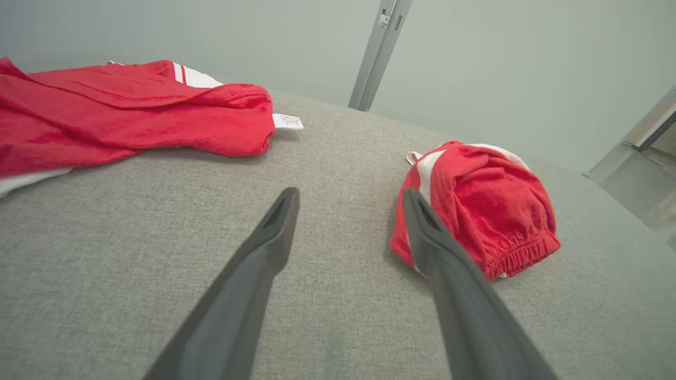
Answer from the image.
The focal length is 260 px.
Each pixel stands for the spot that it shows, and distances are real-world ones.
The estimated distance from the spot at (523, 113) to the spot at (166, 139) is 38.2 inches.
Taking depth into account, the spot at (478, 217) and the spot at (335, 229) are 4.5 inches apart.
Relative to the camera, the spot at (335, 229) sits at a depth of 8.3 inches.
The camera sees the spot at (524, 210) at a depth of 7.5 inches.
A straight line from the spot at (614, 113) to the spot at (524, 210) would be 41.0 inches long.
